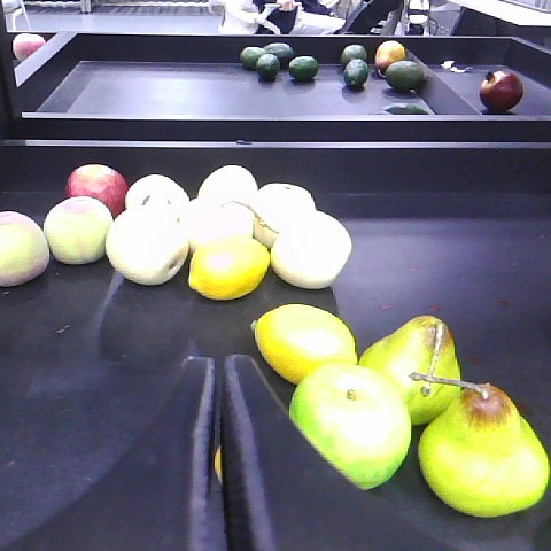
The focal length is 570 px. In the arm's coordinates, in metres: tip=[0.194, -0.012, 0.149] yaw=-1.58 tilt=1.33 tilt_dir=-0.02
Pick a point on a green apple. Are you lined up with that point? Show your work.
Green apple: pixel (351, 423)
Where the gripper would land, going straight down: below the image
Offset right in the image ~ 0.101 m
Offset up in the image ~ 0.156 m
Image right, in the arm's axes = (cos(yaw), sin(yaw)) = (cos(-1.58), sin(-1.58)) = (-0.009, -1.000)
Image up, in the arm's axes = (-sin(yaw), cos(yaw)) = (1.000, -0.009)
Move = offset right * image right + offset up * image up = 0.101 * (-0.009, -1.000) + 0.156 * (1.000, -0.009) = (0.155, -0.102) m
Target = tip + move = (0.194, -0.012) + (0.155, -0.102) = (0.349, -0.114) m
Length of the move = sqrt(0.155**2 + (-0.102)**2) = 0.186 m
Lined up (within 0.02 m)? 0.186 >= 0.02, so no
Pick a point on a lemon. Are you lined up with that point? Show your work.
Lemon: pixel (229, 268)
Where the gripper would land, going straight down: below the image
Offset right in the image ~ 0.032 m
Offset up in the image ~ 0.373 m
Image right, in the arm's axes = (cos(yaw), sin(yaw)) = (cos(-1.58), sin(-1.58)) = (-0.009, -1.000)
Image up, in the arm's axes = (-sin(yaw), cos(yaw)) = (1.000, -0.009)
Move = offset right * image right + offset up * image up = 0.032 * (-0.009, -1.000) + 0.373 * (1.000, -0.009) = (0.373, -0.035) m
Target = tip + move = (0.194, -0.012) + (0.373, -0.035) = (0.567, -0.047) m
Length of the move = sqrt(0.373**2 + (-0.035)**2) = 0.375 m
Lined up (within 0.02 m)? 0.375 >= 0.02, so no
